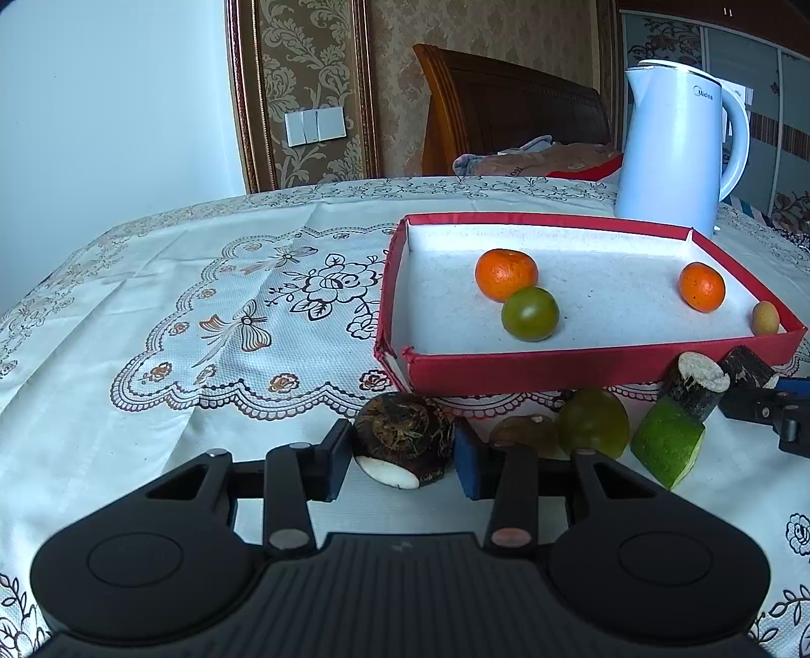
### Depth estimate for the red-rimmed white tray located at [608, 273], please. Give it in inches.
11.4 in.

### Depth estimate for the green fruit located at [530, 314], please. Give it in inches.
8.1 in.

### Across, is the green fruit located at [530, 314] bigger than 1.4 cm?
Yes.

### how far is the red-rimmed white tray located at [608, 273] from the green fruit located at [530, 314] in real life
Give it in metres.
0.143 m.

